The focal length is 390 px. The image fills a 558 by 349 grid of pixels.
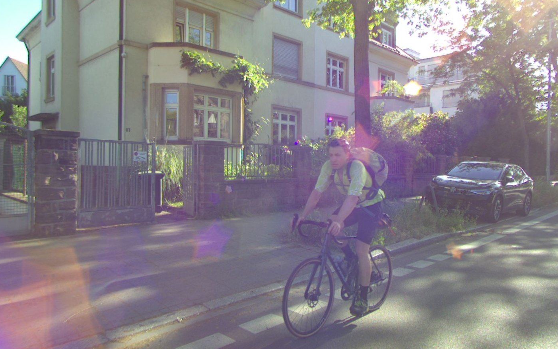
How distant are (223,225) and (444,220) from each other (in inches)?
199

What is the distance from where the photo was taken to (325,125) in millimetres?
20593

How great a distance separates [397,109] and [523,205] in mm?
11724

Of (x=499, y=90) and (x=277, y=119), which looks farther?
(x=499, y=90)

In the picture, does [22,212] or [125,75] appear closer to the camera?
[22,212]

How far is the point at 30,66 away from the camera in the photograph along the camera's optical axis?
68.8 ft

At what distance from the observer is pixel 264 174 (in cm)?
1167

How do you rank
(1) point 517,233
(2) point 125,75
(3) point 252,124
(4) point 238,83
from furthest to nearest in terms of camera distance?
1. (3) point 252,124
2. (4) point 238,83
3. (2) point 125,75
4. (1) point 517,233

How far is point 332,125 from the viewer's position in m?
21.4

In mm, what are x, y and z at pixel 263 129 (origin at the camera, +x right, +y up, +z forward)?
(-720, 1914, 17424)

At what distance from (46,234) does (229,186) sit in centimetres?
420

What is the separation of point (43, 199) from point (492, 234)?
9.14 meters

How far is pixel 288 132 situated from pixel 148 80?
24.7ft

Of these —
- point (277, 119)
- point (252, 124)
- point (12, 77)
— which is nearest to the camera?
point (252, 124)

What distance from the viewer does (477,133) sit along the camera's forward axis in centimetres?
2709

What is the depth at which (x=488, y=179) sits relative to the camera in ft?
37.1

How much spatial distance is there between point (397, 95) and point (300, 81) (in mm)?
7182

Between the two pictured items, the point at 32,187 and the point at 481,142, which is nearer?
the point at 32,187

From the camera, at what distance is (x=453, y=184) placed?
1124 centimetres

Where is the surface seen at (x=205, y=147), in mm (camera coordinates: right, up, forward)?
(-1736, 607, 9151)

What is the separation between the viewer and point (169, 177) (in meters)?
11.9

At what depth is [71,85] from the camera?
15505 mm

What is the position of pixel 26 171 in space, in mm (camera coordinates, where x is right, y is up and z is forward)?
(-4407, 54, 6633)
